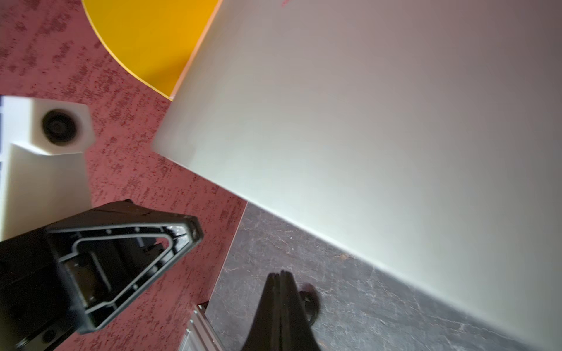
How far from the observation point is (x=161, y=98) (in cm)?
55.7

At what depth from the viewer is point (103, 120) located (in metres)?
0.481

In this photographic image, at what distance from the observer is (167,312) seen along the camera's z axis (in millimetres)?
644

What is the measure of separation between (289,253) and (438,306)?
31.4cm

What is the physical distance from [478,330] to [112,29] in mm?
619

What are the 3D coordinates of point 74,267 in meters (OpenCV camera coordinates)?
(-0.118, 0.052, 0.114)

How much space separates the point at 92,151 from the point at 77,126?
18.19 inches

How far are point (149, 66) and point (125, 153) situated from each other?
0.349 metres

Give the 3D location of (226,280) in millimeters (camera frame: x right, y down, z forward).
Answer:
(-168, 338, 657)

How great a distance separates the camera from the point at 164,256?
0.401ft

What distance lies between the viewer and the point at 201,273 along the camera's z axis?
0.706 m

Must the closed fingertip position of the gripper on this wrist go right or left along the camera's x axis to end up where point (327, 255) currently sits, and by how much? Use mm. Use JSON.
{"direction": "right", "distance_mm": 117}

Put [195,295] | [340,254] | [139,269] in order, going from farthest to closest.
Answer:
1. [195,295]
2. [340,254]
3. [139,269]

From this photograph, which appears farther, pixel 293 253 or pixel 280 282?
pixel 293 253

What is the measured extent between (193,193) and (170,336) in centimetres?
45.6

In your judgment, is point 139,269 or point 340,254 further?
point 340,254

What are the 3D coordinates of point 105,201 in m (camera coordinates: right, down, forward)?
(-0.439, 0.071, 0.500)

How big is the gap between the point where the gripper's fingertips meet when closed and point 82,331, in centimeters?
12.5

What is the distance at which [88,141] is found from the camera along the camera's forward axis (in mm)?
137

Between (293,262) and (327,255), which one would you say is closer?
(327,255)

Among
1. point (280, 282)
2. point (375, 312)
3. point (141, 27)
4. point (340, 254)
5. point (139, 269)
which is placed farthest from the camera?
point (340, 254)

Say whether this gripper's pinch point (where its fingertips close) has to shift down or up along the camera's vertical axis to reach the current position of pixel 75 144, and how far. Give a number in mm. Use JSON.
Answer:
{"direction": "up", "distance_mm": 68}

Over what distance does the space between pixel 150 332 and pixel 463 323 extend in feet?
2.609

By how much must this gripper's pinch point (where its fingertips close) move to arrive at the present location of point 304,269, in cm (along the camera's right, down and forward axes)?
(6.7, 17.8, 39.5)

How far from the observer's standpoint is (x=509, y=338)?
266 mm

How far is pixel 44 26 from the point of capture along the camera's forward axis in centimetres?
40.3

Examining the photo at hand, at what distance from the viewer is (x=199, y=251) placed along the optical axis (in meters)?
0.692
